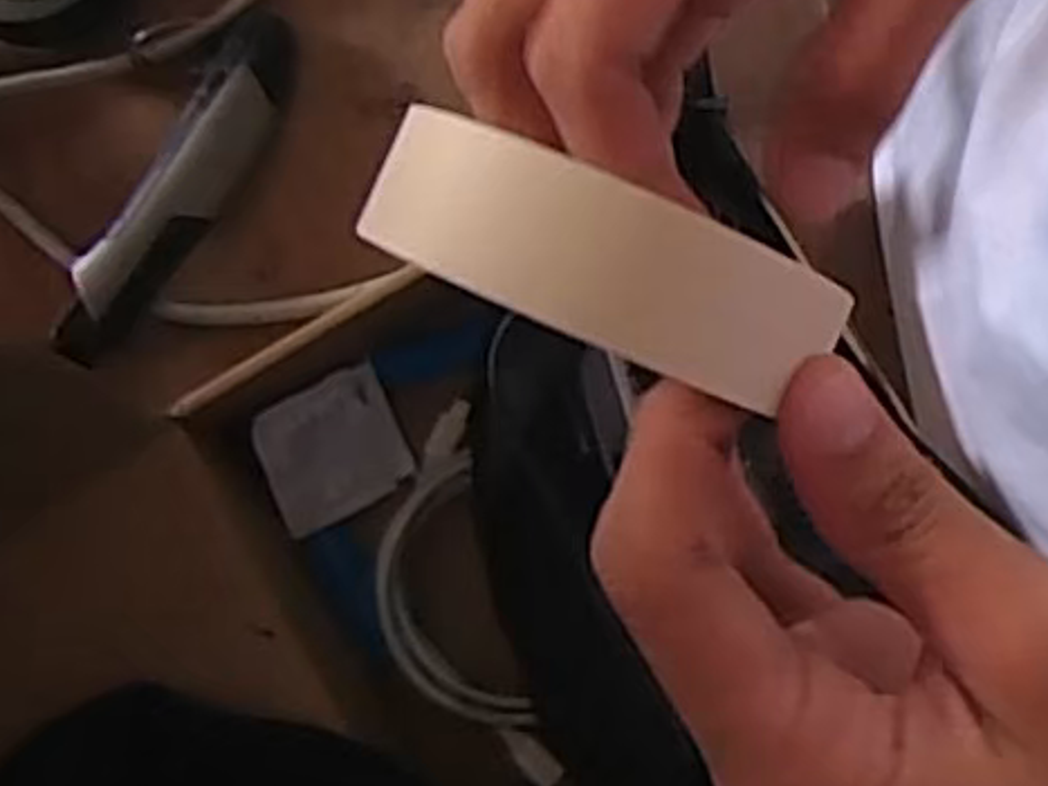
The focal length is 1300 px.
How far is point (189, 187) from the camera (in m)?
0.473
